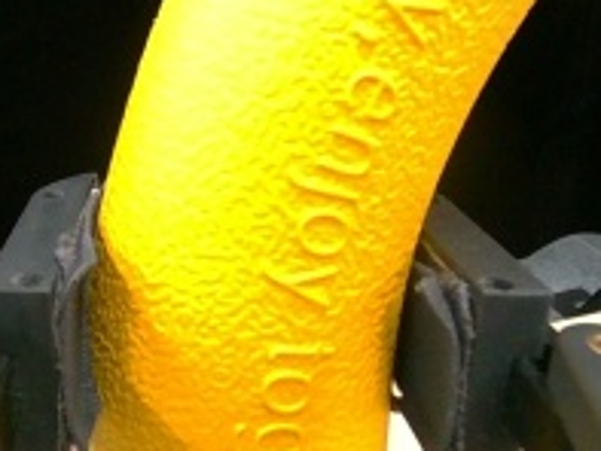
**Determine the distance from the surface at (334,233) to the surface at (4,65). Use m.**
1.007 metres.

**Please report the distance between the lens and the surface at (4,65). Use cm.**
94.0 centimetres.

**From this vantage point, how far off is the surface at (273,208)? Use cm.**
7.2 centimetres.

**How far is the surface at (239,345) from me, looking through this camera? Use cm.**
7.6 centimetres.

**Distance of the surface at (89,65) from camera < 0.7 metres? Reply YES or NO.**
NO.

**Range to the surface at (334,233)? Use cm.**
7.5 centimetres.

